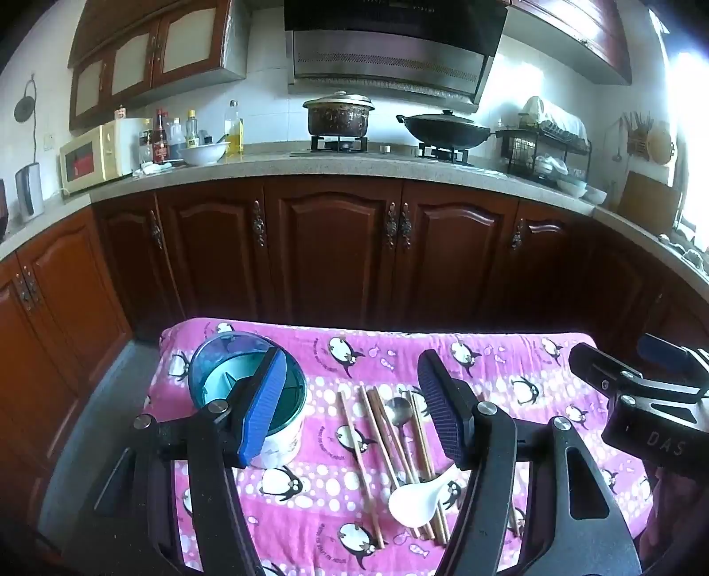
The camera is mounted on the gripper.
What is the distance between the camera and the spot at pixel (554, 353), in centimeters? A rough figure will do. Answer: Around 39 cm
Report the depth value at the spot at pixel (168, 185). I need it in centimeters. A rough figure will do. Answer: Around 67 cm
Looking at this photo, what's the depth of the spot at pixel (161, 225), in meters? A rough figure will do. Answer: Around 0.75 m
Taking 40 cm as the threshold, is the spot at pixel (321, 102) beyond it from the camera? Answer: Yes
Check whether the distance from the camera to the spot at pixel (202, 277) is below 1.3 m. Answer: Yes
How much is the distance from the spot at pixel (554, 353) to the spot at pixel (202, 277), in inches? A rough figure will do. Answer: Around 40 in
